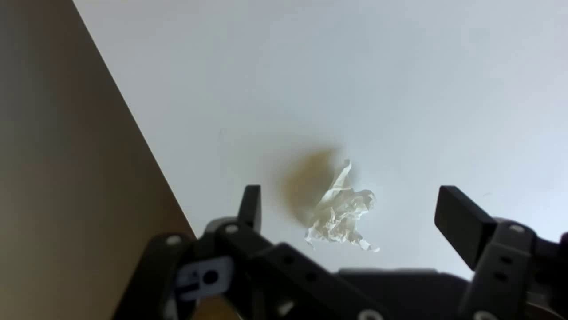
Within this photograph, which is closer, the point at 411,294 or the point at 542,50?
the point at 411,294

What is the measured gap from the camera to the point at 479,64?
236mm

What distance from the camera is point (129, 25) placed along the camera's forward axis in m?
0.231

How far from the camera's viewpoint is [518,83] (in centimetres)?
24.1

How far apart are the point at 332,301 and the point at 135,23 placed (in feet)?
0.770

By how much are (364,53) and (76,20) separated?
50.2 cm

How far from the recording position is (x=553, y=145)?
0.260 m

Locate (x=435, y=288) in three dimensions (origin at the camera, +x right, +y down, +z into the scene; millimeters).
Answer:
(41, 35, 89)

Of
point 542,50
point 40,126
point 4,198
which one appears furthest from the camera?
point 40,126

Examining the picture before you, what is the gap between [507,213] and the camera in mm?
290

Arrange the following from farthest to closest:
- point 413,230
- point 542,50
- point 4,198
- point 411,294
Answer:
point 4,198
point 413,230
point 542,50
point 411,294

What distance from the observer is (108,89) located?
54.1cm

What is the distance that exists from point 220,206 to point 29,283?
25.2 cm

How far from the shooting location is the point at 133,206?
21.13 inches

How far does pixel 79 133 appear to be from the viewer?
473mm

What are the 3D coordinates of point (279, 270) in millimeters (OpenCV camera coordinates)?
(-2, 29, 87)

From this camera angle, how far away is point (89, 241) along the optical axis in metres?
0.445

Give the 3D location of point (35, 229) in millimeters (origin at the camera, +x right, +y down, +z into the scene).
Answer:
(-294, 79, 381)

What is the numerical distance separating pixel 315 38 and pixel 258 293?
0.619ft

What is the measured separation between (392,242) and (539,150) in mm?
143

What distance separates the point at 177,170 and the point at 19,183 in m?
0.235

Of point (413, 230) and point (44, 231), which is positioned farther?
point (44, 231)
